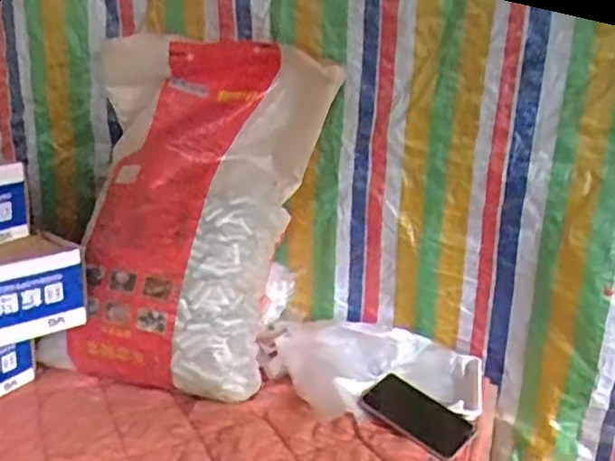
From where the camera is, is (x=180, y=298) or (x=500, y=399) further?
(x=500, y=399)

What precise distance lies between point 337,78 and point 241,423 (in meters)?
0.462

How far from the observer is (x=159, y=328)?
0.859m

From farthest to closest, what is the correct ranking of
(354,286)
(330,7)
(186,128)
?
1. (354,286)
2. (186,128)
3. (330,7)

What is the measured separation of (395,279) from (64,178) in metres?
0.552

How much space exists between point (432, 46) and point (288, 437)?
51.7cm

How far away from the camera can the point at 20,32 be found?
38.96 inches

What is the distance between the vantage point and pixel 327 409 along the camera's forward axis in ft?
2.890

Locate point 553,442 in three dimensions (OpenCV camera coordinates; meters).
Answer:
(0.375, 0.324, 1.007)

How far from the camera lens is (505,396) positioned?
3.326 ft

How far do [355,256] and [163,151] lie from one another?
0.334m

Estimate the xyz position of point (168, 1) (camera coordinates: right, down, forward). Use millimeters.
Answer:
(-192, -318, 913)

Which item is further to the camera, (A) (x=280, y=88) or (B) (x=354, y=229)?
(B) (x=354, y=229)

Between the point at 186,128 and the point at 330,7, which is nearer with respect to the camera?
the point at 330,7

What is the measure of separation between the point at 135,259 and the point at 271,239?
0.192 metres

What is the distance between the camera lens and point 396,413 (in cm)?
91.3

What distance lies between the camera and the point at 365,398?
916mm

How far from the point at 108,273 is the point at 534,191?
57.1 centimetres

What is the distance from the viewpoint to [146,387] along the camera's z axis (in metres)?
0.905

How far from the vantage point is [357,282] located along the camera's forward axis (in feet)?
3.377

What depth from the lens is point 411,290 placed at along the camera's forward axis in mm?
1013

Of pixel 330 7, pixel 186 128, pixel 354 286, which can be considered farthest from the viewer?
pixel 354 286

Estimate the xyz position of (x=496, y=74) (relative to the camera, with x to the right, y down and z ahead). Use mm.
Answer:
(220, -182, 770)
